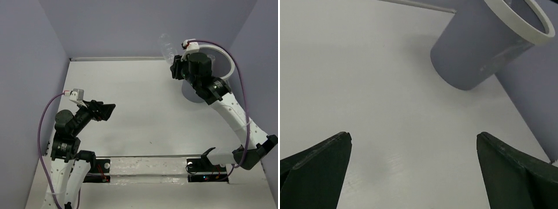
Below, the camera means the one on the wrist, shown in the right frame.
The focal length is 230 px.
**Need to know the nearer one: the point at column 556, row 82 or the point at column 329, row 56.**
point at column 329, row 56

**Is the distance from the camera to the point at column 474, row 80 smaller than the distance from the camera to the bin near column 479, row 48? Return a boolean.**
False

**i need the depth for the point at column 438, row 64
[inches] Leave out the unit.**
27.0

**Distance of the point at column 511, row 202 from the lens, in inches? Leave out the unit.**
3.5

